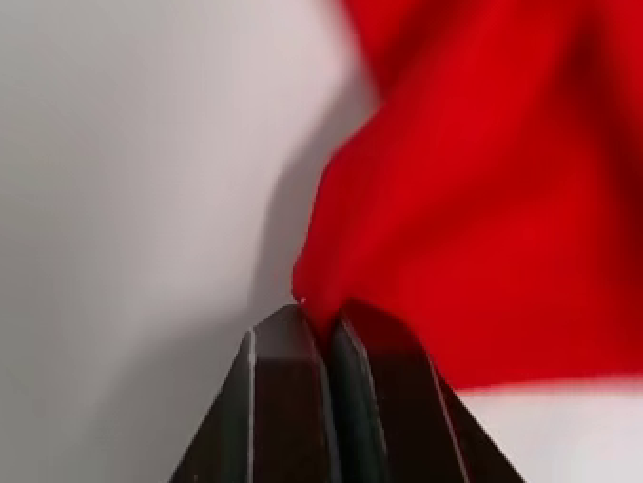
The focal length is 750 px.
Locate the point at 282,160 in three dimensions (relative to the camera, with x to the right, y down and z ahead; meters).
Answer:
(-0.006, -0.012, 0.112)

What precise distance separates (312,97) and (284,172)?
0.044ft

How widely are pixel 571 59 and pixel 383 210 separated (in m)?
0.048

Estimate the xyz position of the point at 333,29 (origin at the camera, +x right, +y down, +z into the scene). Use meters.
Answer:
(0.002, -0.034, 0.120)

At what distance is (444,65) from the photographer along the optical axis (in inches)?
4.29

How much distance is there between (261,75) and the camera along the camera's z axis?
11.4cm

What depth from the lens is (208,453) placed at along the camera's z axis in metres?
0.065

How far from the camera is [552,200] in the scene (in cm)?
11.6

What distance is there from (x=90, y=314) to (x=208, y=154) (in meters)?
0.028

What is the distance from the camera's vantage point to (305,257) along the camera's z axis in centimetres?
9.5

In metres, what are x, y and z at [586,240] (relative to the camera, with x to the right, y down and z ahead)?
(0.041, 0.000, 0.118)

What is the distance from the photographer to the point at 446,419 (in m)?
0.069

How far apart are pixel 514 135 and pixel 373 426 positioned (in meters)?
0.063

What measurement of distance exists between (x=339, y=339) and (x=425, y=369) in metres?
0.011

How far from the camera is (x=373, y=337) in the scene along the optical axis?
0.256 feet

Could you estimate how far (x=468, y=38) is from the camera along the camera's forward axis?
0.113 metres

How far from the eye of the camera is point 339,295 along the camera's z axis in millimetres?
90
